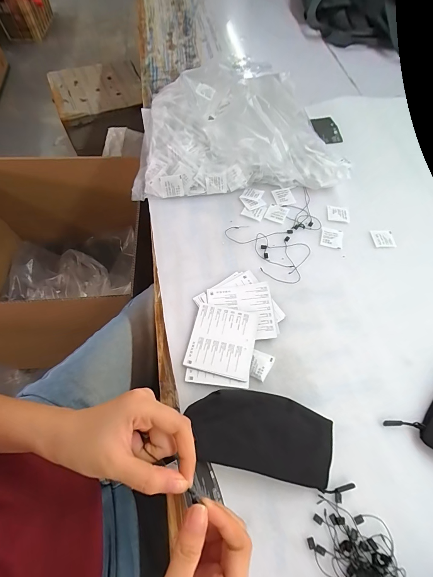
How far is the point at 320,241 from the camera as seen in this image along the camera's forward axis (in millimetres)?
529

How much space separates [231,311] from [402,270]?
12.87 inches

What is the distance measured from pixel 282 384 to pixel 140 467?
24.8cm

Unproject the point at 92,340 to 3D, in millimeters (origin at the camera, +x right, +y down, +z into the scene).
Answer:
(-228, 95, 511)

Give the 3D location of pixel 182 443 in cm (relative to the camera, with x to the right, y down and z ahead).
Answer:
(-2.7, 12.3, 22.1)

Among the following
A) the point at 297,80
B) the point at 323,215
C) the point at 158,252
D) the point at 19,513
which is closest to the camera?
the point at 19,513

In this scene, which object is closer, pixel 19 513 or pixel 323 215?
pixel 19 513

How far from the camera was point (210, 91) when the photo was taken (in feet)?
2.203

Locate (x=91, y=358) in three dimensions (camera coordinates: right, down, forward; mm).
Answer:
(-212, 119, 469)

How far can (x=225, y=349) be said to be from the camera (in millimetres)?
414

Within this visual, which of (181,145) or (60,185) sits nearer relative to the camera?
(181,145)

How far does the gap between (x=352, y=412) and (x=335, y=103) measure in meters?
0.805

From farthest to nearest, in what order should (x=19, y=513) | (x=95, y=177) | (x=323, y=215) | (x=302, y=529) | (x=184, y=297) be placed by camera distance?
(x=95, y=177) → (x=323, y=215) → (x=184, y=297) → (x=302, y=529) → (x=19, y=513)

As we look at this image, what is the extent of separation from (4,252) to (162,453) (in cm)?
130.8

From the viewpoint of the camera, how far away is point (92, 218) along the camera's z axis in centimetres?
114.0

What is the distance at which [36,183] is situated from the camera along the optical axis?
3.162 ft

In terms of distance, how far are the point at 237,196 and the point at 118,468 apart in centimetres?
51.3

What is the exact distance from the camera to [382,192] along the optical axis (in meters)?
0.611

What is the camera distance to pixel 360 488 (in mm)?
344

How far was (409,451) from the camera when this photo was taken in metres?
0.367

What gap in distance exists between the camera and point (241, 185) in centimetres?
58.7

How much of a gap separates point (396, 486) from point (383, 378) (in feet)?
0.441

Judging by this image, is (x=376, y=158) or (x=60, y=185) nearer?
(x=376, y=158)
